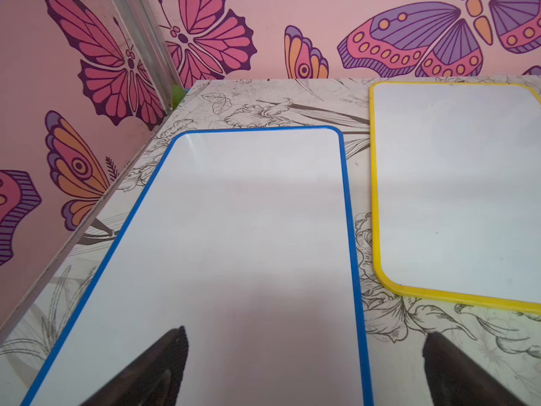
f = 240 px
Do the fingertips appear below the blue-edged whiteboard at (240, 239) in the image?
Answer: yes
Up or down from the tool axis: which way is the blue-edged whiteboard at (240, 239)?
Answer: down
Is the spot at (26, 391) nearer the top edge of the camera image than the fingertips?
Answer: no
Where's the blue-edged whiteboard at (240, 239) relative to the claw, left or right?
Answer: left
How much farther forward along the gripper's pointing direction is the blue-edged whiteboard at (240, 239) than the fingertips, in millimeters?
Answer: 115
